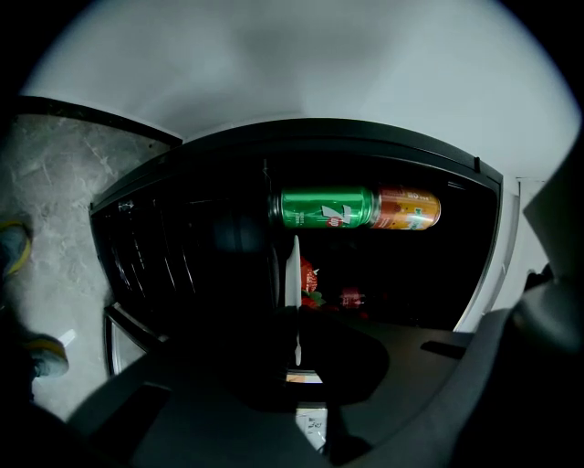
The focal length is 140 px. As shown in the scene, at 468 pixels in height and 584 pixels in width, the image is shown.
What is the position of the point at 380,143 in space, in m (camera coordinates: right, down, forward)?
(0.073, -0.076, 0.091)

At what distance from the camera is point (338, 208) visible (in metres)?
0.143

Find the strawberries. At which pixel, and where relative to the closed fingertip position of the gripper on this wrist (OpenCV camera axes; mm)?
(308, 277), offset (9, -7, 36)

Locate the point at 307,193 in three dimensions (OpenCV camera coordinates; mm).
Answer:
(15, -45, 144)

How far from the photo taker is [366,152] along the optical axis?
0.309 feet

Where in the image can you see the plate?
(293,269)

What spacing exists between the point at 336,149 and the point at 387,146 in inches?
1.82

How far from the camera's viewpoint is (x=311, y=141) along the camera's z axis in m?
0.096

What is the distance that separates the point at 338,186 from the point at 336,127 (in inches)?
2.44

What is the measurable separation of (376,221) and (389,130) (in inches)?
3.76

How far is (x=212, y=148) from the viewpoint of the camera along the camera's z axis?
0.326 feet

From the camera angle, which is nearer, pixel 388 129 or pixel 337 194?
pixel 388 129

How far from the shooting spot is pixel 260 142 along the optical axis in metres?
0.097

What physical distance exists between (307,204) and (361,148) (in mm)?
75

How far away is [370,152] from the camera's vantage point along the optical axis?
3.69 inches

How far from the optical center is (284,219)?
0.152 m

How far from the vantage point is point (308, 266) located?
149 millimetres

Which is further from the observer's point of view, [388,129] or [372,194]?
[372,194]
